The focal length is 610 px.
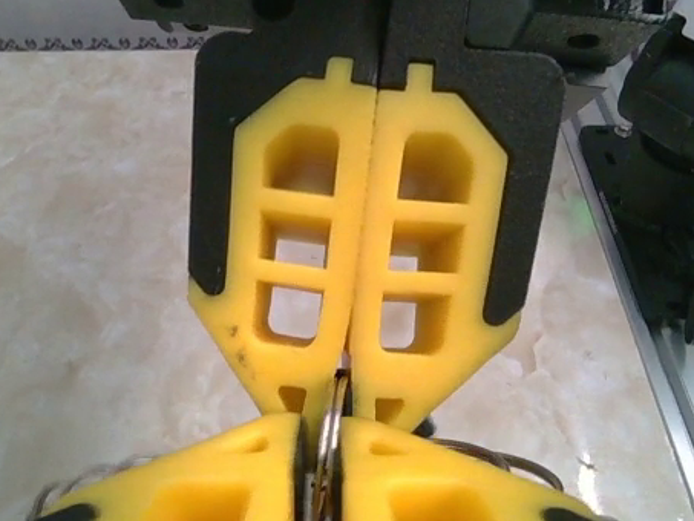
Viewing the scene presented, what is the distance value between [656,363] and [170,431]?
29.7 cm

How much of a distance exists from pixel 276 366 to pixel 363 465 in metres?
0.026

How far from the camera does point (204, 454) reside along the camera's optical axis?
77 mm

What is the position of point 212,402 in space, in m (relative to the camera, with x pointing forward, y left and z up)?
(0.366, 0.082, -0.085)

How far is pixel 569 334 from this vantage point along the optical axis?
15.60 inches

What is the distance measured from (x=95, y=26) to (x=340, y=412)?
725 mm

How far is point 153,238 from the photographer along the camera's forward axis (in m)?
0.451

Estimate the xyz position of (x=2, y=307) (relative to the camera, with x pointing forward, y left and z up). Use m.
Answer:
(0.409, 0.241, -0.033)

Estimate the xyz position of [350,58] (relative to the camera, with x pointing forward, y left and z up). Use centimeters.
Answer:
(8.6, 0.0, 2.9)

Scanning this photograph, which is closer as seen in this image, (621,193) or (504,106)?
(504,106)

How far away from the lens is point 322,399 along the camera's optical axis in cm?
9.8

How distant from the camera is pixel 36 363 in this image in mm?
382

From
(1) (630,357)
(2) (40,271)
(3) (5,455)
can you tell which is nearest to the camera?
(3) (5,455)

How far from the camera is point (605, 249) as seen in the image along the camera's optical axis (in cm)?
44.3

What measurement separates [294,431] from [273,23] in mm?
58

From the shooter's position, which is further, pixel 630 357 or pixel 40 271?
pixel 40 271

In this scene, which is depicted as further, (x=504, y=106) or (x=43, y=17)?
(x=43, y=17)

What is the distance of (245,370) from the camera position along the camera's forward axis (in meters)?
0.097

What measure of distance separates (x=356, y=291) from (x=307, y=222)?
1.3cm

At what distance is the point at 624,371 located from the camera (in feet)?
1.243

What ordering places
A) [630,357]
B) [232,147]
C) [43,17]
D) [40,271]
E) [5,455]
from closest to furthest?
1. [232,147]
2. [5,455]
3. [630,357]
4. [40,271]
5. [43,17]

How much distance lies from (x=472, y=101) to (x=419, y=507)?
2.19 inches

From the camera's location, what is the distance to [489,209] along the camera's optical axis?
0.092 meters
